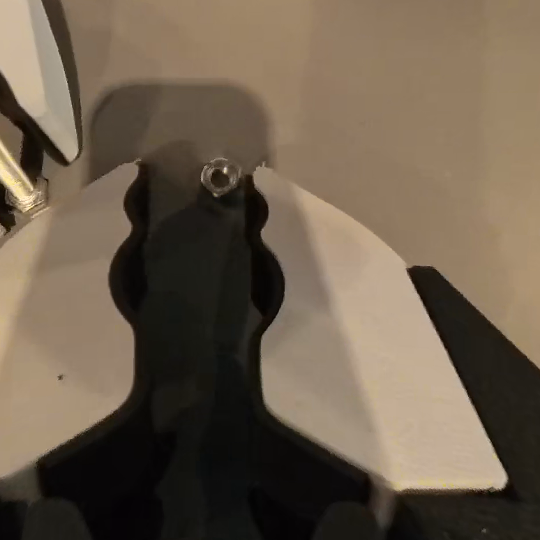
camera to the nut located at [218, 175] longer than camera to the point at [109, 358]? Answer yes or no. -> Yes.
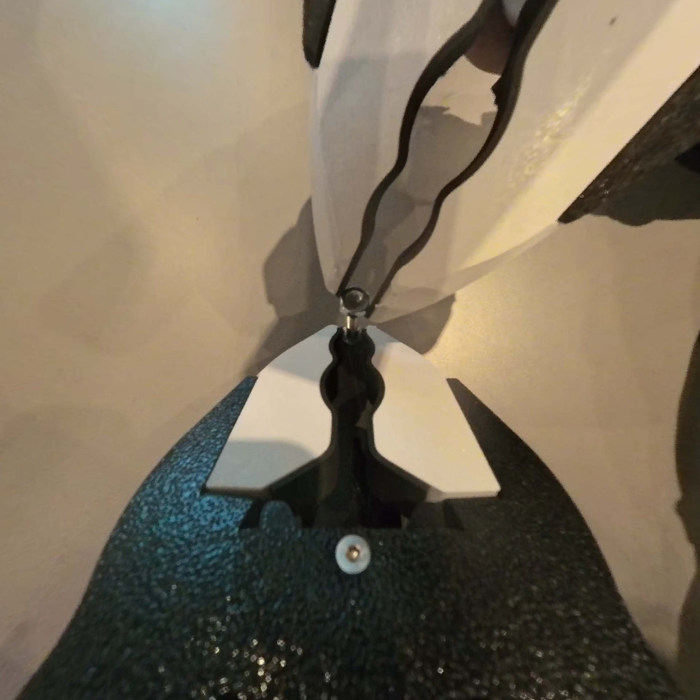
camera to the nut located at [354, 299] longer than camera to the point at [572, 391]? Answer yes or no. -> No.
